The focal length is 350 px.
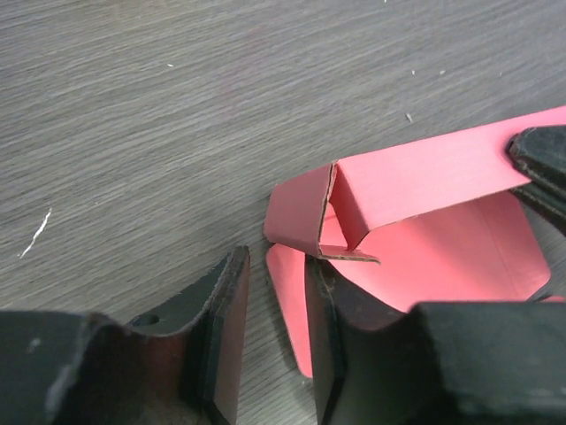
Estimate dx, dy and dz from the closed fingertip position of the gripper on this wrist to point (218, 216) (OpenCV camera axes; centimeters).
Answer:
(-3.0, -1.7, 3.1)

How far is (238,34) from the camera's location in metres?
0.210

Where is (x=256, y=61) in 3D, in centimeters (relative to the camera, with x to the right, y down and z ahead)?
(-1.6, -9.2, 20.7)

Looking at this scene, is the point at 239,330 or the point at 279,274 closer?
the point at 239,330

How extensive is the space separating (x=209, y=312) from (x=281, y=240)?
68mm

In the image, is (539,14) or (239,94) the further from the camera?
(539,14)

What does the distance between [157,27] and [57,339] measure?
215 millimetres

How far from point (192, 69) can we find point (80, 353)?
0.196 metres

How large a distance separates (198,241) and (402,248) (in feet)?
0.360

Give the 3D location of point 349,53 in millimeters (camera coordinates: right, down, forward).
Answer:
(42, -103, 221)

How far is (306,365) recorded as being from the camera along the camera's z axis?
6.62 inches

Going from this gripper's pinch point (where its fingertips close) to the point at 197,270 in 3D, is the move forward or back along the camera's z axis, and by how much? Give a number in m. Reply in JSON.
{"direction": "forward", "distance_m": 0.023}

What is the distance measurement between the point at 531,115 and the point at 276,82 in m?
0.133

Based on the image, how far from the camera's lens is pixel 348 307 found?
3.23 inches

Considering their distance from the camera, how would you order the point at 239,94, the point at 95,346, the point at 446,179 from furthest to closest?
the point at 239,94 > the point at 446,179 > the point at 95,346

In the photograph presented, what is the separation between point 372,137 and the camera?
208 millimetres

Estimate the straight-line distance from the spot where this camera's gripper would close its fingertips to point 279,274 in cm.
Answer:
2.9

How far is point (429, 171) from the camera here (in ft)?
0.340

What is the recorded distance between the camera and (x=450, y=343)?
0.032 m

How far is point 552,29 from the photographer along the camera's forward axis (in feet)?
0.849

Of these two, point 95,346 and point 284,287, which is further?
point 284,287

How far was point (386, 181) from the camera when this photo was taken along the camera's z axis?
101 millimetres

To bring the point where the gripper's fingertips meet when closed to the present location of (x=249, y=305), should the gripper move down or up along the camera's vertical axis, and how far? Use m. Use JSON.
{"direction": "down", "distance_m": 0.027}

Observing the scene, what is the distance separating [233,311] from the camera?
9.5cm

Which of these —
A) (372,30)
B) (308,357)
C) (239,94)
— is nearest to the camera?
(308,357)

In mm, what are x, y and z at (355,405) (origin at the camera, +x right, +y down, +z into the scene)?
(13, 34, 61)

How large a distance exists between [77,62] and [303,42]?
0.131 m
